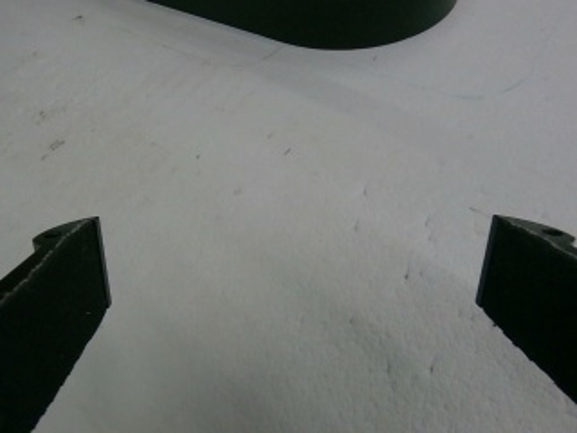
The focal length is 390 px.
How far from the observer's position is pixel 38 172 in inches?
7.48

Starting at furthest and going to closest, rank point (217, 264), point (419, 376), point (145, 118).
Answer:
point (145, 118), point (217, 264), point (419, 376)

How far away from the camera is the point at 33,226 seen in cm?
17.0

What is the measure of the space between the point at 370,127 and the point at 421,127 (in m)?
0.023

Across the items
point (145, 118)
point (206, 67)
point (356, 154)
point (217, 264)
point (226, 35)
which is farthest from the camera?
point (226, 35)

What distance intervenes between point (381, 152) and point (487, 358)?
0.313 ft

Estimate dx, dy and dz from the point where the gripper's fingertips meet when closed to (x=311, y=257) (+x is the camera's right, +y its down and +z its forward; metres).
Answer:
(0.011, 0.009, 0.043)

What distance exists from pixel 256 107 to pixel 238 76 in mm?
31

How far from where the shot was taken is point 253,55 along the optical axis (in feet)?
0.786

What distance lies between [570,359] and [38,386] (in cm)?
9.5

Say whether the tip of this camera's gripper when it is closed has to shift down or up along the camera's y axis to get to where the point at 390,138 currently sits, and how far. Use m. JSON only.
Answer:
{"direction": "up", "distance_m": 0.044}

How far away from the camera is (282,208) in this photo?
170mm

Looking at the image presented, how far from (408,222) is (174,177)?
0.350 ft

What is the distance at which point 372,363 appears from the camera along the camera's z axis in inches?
5.17

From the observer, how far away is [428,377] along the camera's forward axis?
0.128m

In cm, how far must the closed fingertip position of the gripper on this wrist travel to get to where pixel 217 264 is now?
5.1

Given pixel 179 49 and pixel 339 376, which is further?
pixel 179 49

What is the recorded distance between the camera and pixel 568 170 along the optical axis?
0.574ft

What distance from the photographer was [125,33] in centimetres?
26.6

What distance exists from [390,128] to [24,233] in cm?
17.9

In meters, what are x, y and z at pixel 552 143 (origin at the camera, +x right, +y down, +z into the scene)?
(0.116, -0.032, 0.185)

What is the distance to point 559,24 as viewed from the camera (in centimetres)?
23.8

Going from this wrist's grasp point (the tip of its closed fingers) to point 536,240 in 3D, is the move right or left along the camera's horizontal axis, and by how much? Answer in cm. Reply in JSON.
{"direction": "right", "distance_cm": 5.1}

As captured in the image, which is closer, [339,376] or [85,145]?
[339,376]

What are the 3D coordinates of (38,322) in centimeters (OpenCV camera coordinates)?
(-4.4, 1.8, 6.4)

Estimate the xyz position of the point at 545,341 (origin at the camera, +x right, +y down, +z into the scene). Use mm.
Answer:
(50, 25, 82)
